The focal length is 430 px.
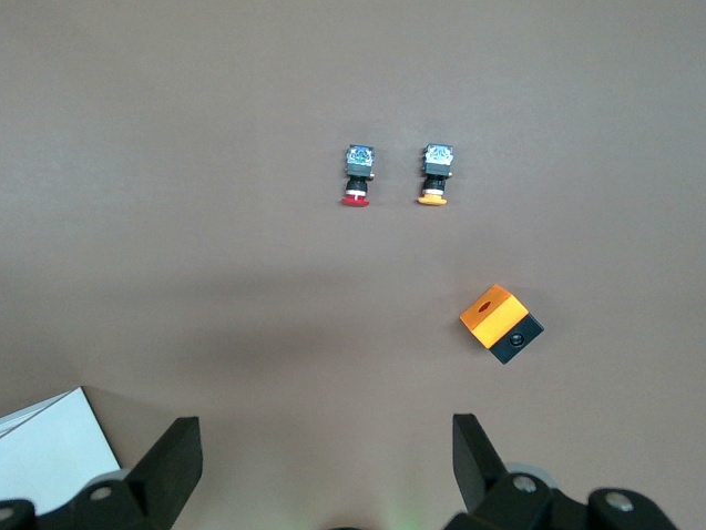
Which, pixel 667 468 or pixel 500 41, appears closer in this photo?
pixel 500 41

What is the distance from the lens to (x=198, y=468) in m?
0.155

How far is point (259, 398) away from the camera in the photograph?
65.8 cm

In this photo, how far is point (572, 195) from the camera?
0.598 meters

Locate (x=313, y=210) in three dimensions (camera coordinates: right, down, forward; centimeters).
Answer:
(-5.7, -7.8, 61.2)

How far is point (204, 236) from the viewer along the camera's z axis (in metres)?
0.622

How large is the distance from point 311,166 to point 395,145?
0.119m

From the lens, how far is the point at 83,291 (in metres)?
0.639

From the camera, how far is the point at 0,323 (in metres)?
0.650

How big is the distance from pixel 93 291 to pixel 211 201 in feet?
0.747

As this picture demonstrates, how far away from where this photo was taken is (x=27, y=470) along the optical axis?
1.715 ft

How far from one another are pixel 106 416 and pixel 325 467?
35.3 cm

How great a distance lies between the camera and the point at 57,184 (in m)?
0.616

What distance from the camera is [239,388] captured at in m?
0.656

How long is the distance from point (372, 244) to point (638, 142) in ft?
1.288

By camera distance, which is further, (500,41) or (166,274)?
(166,274)

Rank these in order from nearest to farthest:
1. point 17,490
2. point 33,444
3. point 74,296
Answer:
point 17,490 → point 33,444 → point 74,296

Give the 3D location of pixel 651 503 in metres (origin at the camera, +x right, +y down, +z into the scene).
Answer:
(0.066, 0.053, 0.094)

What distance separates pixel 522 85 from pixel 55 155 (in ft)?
2.169

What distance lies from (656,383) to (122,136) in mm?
862

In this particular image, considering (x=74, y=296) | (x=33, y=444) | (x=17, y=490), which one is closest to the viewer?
(x=17, y=490)

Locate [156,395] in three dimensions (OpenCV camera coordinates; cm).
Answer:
(-30.4, 20.2, 66.1)

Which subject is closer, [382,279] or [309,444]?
[382,279]
